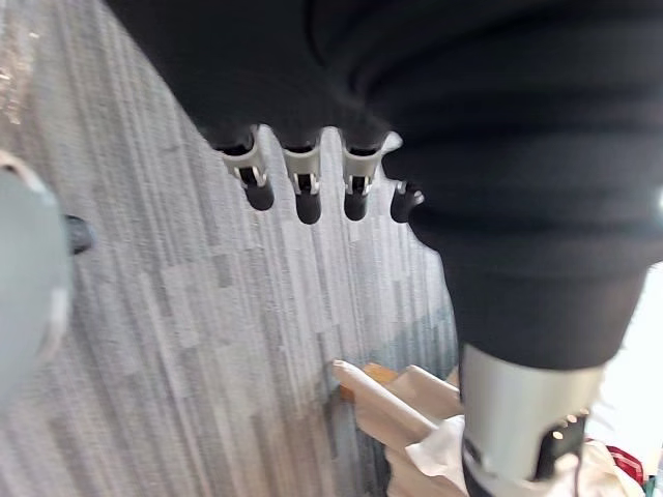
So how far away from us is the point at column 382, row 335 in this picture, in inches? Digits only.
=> 41.6
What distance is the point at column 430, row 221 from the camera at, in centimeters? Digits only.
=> 6.5
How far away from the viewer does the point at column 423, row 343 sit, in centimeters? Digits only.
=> 124.4
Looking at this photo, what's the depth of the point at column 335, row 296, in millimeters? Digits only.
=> 883
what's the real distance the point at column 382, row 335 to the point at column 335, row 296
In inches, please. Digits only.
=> 11.0
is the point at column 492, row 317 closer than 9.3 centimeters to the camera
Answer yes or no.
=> Yes.
